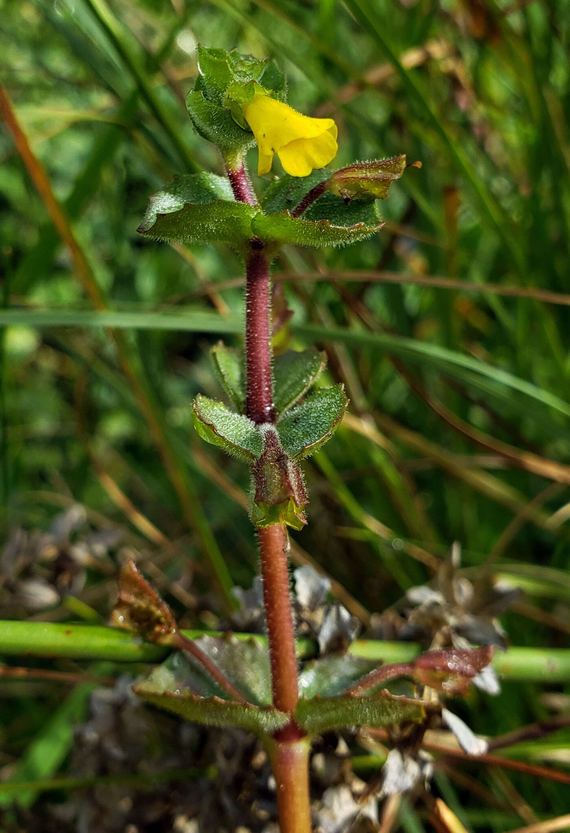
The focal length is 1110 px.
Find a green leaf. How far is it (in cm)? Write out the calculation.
Location: (218, 711)
Edges: (134, 690), (286, 725)
Apparent size = √((286 - 134)² + (725 - 690)²) = 156 px
True size ≈ 2.3 cm
Distance = focal length × true size / apparent size = 1110 × 2.3 / 156 = 16.4 cm
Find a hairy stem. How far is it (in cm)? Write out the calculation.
Location: (272, 548)
Edges: (242, 168), (297, 828)
Apparent size = √((297 - 242)² + (828 - 168)²) = 662 px
True size ≈ 10.0 cm
Distance = focal length × true size / apparent size = 1110 × 10.0 / 662 = 16.8 cm
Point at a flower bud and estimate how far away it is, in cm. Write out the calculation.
Location: (277, 486)
Edges: (268, 425), (282, 522)
Apparent size = √((282 - 268)² + (522 - 425)²) = 98 px
True size ≈ 1.3 cm
Distance = focal length × true size / apparent size = 1110 × 1.3 / 98 = 14.7 cm
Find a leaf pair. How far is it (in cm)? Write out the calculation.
Location: (255, 681)
Edges: (140, 684), (422, 706)
Apparent size = √((422 - 140)² + (706 - 684)²) = 283 px
True size ≈ 4.3 cm
Distance = focal length × true size / apparent size = 1110 × 4.3 / 283 = 16.9 cm
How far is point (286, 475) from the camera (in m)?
0.15
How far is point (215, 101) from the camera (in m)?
0.16
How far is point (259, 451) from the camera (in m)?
0.16
